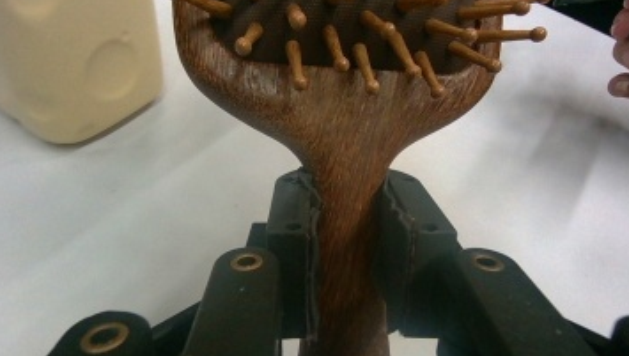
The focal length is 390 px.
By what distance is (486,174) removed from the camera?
266 millimetres

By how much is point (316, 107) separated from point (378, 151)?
18mm

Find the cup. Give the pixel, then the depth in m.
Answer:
(57, 52), 0.170 m

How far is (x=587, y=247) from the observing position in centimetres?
24.3

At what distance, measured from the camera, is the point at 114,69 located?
0.661 ft

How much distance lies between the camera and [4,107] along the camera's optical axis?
0.20 m

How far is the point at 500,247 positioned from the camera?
0.23 metres

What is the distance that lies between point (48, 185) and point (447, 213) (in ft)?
0.74

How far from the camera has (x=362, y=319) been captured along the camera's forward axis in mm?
86

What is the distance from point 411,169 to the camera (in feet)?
0.84

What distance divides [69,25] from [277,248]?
6.26 inches

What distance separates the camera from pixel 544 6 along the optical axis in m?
0.46

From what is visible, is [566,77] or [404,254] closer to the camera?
[404,254]

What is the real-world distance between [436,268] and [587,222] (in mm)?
240

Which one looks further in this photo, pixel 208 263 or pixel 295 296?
pixel 208 263

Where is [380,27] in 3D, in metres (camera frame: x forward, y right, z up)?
(0.087, 0.015, 0.034)

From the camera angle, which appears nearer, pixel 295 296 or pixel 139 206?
pixel 295 296

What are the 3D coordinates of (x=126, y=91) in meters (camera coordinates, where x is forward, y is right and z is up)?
(0.217, -0.106, 0.049)
